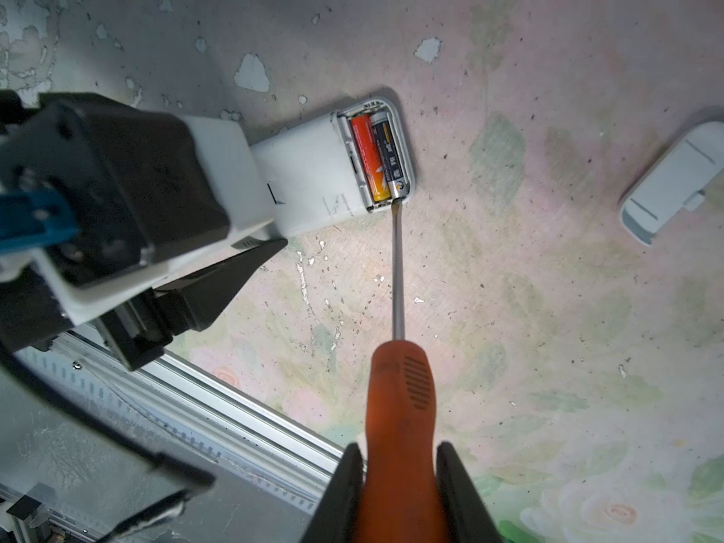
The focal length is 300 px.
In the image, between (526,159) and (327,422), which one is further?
(327,422)

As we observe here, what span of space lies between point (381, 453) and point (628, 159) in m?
0.182

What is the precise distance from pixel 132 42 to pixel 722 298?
0.375 meters

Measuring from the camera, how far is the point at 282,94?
0.187 metres

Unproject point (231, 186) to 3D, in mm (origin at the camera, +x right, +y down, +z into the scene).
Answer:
(-38, -23, 97)

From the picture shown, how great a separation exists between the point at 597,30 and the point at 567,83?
0.021m

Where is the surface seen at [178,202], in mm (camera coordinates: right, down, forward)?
(-44, -15, 81)

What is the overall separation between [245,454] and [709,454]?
427 millimetres

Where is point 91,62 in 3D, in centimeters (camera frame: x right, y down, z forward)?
(-16.3, -11.9, 21.3)

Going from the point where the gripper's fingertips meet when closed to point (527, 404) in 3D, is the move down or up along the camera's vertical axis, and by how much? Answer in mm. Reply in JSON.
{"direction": "down", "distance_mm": 44}

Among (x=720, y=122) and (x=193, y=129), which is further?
(x=720, y=122)

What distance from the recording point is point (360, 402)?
27.4cm

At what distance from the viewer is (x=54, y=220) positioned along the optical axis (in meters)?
0.073

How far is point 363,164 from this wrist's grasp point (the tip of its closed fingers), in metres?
0.143

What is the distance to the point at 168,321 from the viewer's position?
0.474 ft

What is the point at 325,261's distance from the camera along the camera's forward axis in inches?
8.83

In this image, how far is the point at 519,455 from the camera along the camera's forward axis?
250 mm

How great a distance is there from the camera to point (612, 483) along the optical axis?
0.235 metres

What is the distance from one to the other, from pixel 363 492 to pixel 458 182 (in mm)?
155

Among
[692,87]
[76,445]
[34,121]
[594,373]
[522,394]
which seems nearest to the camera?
[34,121]

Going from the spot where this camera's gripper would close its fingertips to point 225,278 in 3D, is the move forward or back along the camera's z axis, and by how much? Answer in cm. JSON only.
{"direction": "forward", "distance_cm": 7.5}

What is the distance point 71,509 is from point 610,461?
791mm

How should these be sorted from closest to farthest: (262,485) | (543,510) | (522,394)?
1. (522,394)
2. (543,510)
3. (262,485)

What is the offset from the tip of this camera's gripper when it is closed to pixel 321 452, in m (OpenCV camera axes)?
(-0.050, 0.124, 0.228)

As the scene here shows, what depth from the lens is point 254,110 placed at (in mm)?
195

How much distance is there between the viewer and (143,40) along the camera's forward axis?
19.9cm
